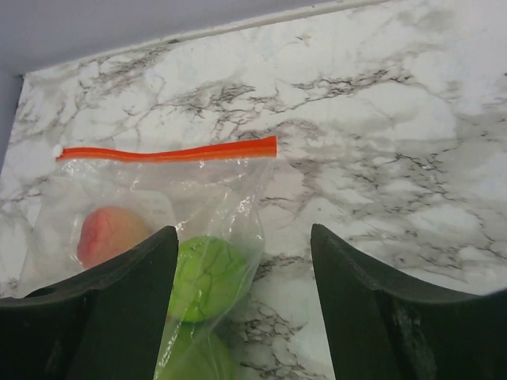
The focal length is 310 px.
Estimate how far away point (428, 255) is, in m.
0.222
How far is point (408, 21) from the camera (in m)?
0.260
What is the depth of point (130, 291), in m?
0.092
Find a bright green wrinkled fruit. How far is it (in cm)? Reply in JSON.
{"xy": [210, 277], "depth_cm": 22.9}
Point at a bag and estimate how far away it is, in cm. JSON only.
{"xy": [108, 198], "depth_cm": 37.3}
